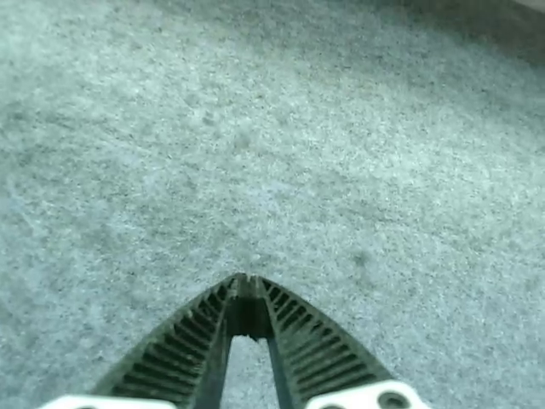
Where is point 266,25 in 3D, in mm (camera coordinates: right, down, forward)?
(-10, -117, 250)

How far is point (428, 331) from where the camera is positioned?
0.191 m

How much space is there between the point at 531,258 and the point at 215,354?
0.212 m

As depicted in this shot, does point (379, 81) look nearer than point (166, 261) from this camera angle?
No

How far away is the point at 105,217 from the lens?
0.559 feet

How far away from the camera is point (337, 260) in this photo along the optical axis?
19.4 cm

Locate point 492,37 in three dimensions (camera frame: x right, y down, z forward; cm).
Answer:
(17.7, -14.2, 32.4)

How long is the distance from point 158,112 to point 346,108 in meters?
0.112

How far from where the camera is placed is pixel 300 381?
8.4 cm

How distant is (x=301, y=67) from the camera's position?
0.797 ft

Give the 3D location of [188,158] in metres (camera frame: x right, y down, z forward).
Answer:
(-0.047, -0.024, 0.195)

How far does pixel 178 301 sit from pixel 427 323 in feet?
0.400

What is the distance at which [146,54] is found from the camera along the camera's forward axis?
0.214 meters

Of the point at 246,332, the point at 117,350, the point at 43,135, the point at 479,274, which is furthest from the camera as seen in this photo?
the point at 479,274

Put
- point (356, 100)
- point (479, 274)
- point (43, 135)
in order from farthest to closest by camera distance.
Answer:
point (356, 100), point (479, 274), point (43, 135)

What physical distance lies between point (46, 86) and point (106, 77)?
0.028 metres

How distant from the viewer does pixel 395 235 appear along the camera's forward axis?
0.210m

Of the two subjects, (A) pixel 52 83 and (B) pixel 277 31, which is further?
(B) pixel 277 31

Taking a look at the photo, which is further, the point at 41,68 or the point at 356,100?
the point at 356,100

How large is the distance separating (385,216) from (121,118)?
0.148m

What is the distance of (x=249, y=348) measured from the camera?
165 mm

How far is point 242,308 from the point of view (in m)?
0.117

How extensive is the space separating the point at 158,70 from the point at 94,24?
0.044 m
